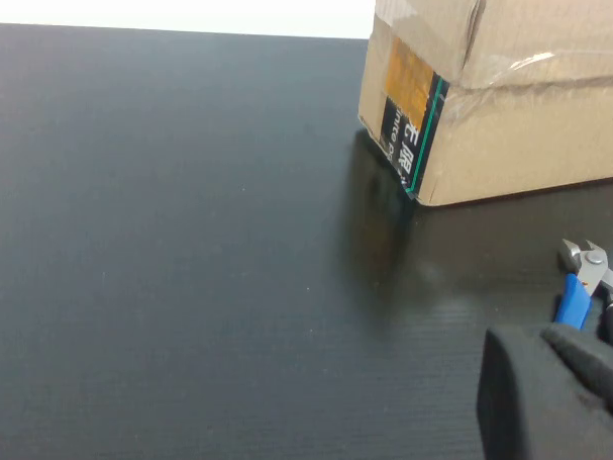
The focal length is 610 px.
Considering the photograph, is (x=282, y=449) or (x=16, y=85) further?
(x=16, y=85)

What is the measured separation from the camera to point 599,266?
34.0 centimetres

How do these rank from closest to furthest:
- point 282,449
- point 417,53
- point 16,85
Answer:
point 282,449
point 417,53
point 16,85

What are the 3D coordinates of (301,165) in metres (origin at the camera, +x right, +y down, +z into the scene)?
(-0.003, -0.044, 0.417)

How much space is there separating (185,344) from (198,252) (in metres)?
0.066

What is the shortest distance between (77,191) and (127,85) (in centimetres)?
14.7

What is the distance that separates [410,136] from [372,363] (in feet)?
0.505

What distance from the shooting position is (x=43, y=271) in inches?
12.83

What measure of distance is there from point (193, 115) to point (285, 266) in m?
0.180

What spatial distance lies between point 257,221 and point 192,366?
0.364 feet

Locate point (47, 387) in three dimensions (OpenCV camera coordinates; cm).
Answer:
(-11.5, 7.0, 27.1)

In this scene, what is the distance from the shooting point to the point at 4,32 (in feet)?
1.860

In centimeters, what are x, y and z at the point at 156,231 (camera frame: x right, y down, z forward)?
(-8.8, 0.1, 35.6)

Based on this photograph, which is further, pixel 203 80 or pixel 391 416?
pixel 203 80

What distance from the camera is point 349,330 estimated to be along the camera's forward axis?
30.5 cm

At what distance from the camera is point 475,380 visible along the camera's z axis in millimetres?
285

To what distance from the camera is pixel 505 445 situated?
0.318ft

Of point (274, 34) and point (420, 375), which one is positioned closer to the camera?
point (420, 375)

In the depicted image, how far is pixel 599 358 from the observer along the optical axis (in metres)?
0.095

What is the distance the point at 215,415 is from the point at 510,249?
0.196 m

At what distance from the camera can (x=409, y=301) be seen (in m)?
0.322

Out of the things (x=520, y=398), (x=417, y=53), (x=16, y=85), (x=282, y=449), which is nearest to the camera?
(x=520, y=398)

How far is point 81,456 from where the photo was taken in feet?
0.811
